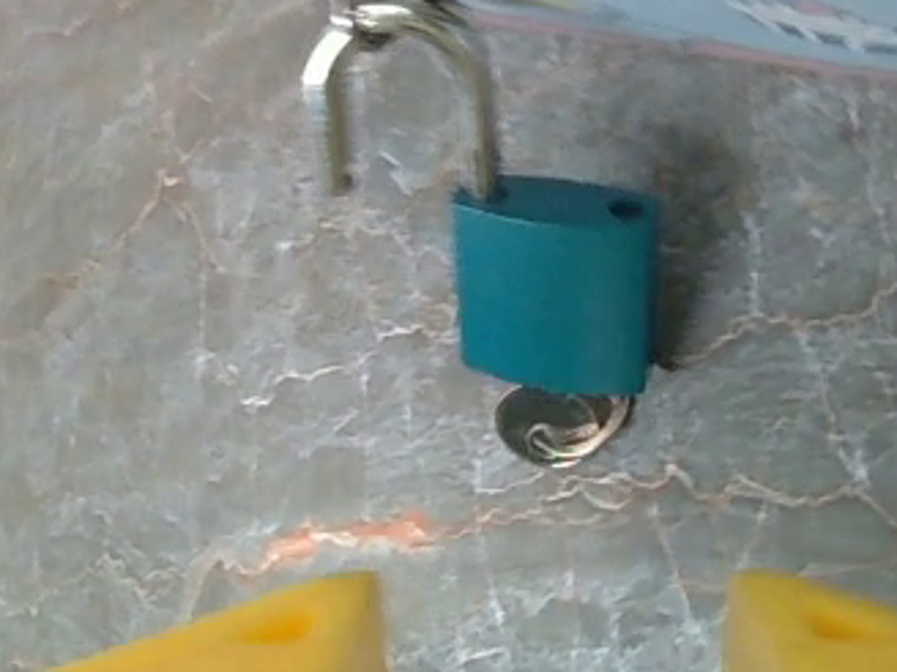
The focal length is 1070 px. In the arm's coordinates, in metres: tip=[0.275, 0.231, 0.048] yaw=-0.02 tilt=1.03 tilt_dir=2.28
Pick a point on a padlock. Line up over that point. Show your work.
Padlock: at (553, 280)
Where the gripper would land: (802, 594)
Gap right in the image ≈ -0.019 m
Gap up in the image ≈ 0.036 m
Image right, in the arm's axes = (cos(yaw), sin(yaw)) = (cos(-0.02), sin(-0.02)) = (1.000, -0.020)
Image up, in the arm's axes = (-sin(yaw), cos(yaw)) = (0.020, 1.000)
Move = gap right × image right + gap up × image up = -0.019 × (1.000, -0.020) + 0.036 × (0.020, 1.000) = (-0.018, 0.036) m
Target = tip + move = (0.275, 0.231) + (-0.018, 0.036) = (0.257, 0.267) m
Distance to move = √((-0.018)² + 0.036²) = 0.040 m
Lined up already (within 0.02 m)? 0.040 ≥ 0.02, so no
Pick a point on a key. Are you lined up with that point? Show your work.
Key: at (556, 427)
Where the gripper would land: (802, 594)
Gap right in the image ≈ -0.038 m
Gap up in the image ≈ 0.019 m
Image right, in the arm's axes = (cos(yaw), sin(yaw)) = (cos(-0.02), sin(-0.02)) = (1.000, -0.020)
Image up, in the arm's axes = (-sin(yaw), cos(yaw)) = (0.020, 1.000)
Move = gap right × image right + gap up × image up = -0.038 × (1.000, -0.020) + 0.019 × (0.020, 1.000) = (-0.038, 0.020) m
Target = tip + move = (0.275, 0.231) + (-0.038, 0.020) = (0.237, 0.251) m
Distance to move = √((-0.038)² + 0.020²) = 0.043 m
Lined up (within 0.02 m)? 0.043 ≥ 0.02, so no
